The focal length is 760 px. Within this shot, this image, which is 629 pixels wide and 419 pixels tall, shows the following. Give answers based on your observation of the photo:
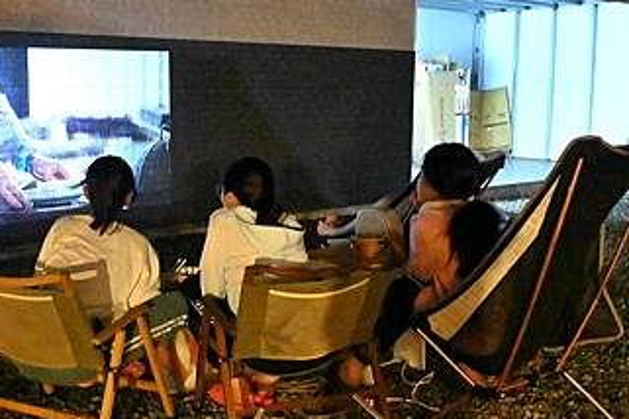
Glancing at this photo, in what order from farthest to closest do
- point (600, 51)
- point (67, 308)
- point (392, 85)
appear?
point (600, 51) > point (392, 85) > point (67, 308)

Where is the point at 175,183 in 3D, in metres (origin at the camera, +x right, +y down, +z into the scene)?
(-1.28, -0.24, 6.84)

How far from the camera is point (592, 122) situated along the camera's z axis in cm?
1168

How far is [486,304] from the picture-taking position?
2.88 m

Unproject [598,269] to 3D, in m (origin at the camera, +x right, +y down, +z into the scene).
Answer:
(1.16, 0.24, 3.33)

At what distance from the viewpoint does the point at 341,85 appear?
807 centimetres

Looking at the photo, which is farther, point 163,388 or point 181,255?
point 181,255

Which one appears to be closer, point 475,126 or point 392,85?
point 392,85

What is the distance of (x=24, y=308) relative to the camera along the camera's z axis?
96.7 inches

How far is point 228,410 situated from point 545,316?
1.23 metres

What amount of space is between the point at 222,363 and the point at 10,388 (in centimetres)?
111

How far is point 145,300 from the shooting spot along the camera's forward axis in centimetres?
295

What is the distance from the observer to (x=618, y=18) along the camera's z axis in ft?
37.5

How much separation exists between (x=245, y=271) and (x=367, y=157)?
19.6 feet

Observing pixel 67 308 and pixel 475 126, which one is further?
pixel 475 126

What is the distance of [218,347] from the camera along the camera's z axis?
286 cm

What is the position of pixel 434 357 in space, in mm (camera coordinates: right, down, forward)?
(572, 722, 3842)

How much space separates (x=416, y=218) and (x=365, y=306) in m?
0.66

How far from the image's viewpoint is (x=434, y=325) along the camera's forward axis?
304cm

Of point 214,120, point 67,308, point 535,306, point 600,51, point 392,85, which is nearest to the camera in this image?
point 67,308

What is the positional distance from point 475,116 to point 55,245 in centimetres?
995

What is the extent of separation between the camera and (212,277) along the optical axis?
3.05 metres

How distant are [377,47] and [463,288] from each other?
229 inches
